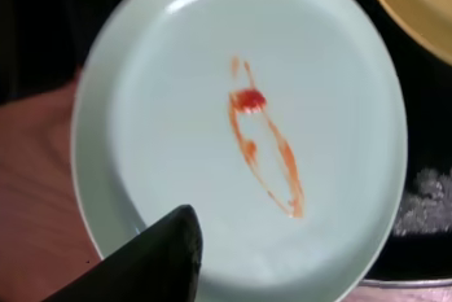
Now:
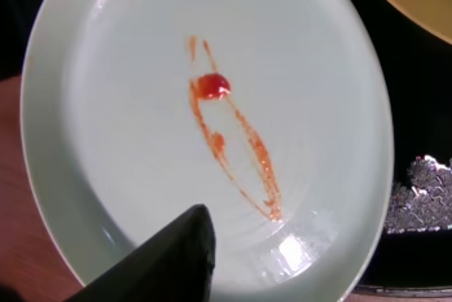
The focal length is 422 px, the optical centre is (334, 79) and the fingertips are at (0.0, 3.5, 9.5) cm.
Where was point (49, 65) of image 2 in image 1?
[104, 74]
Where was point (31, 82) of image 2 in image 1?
[87, 88]
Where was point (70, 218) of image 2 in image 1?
[105, 214]
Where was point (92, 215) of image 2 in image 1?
[124, 212]
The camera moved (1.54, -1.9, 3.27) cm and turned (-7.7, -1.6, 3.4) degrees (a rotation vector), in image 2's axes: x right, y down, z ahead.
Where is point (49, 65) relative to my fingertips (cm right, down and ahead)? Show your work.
Match in image 1: (104, 74)
Lens distortion: small
Without the rotation = (104, 74) rotated by (7.7, 1.6, -3.4) degrees = (116, 31)
Shift in x = 116 - 49 = 67 px
Pixels from centre = 116 - 334 = -218 px
Depth = (focal length * move right - pixels from centre * move ahead) / shift = (422 * 1.54 - (-218) * 3.27) / 67 = (649.88 - (-712.86)) / 67 = 1362.74 / 67 = 20.3 cm
Right of the camera ≈ -13.9 cm
Down from the camera ≈ -0.7 cm
From the fingertips = (right, down, depth) - fingertips = (-13.9, -0.7, 20.3) - (0.0, 3.5, 9.5) = (-13.9, -4.2, 10.8) cm
Between the fingers? no
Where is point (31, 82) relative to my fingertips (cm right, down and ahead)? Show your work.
Match in image 1: (87, 88)
Lens distortion: small
Without the rotation = (87, 88) rotated by (7.7, 1.6, -3.4) degrees = (101, 46)
Shift in x = 101 - 31 = 70 px
Pixels from centre = 101 - 334 = -233 px
Depth = (focal length * move right - pixels from centre * move ahead) / shift = (422 * 1.54 - (-233) * 3.27) / 70 = (649.88 - (-761.91)) / 70 = 1411.79 / 70 = 20.2 cm
Right of the camera ≈ -14.7 cm
Down from the camera ≈ 0.1 cm
From the fingertips = (right, down, depth) - fingertips = (-14.7, 0.1, 20.2) - (0.0, 3.5, 9.5) = (-14.7, -3.4, 10.7) cm
Between the fingers? no
